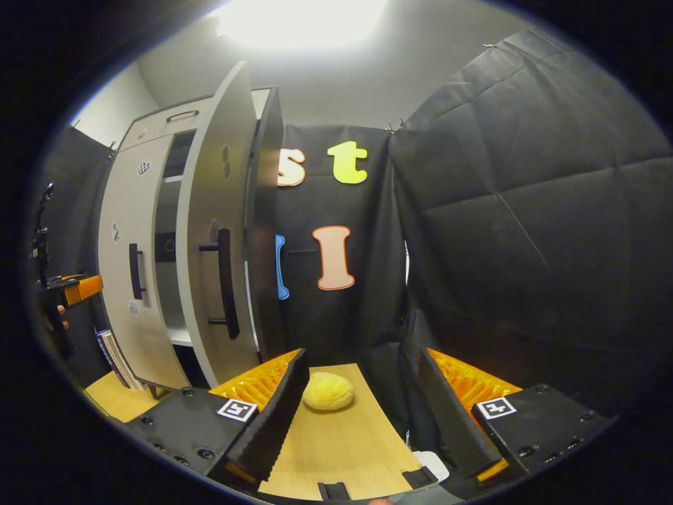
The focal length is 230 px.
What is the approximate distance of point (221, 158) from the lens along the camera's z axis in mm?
256

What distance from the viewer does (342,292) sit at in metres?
0.892

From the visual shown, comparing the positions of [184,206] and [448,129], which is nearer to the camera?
[184,206]

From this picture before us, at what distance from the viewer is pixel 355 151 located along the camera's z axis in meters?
0.973

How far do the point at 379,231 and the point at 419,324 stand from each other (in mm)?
456

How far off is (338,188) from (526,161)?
741 millimetres

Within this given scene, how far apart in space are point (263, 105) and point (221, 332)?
1.792 ft

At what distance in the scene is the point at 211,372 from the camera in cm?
18.6

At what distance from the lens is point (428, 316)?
2.389ft

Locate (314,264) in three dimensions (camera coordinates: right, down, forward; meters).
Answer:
(-0.088, 0.051, 0.886)

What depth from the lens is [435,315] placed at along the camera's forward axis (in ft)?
2.212

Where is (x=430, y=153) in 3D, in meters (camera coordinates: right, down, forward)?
(0.308, -0.382, 0.648)

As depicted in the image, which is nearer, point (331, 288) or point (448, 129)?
point (448, 129)

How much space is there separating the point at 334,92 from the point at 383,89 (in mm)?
309

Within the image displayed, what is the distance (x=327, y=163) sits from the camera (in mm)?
949

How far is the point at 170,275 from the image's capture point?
0.601 metres

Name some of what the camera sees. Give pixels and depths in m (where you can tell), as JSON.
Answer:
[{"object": "wooden floor", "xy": [340, 449]}, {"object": "yellow fuzzy ball", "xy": [328, 391], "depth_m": 0.499}]

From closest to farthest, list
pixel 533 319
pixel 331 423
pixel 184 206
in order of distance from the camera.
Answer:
1. pixel 184 206
2. pixel 533 319
3. pixel 331 423
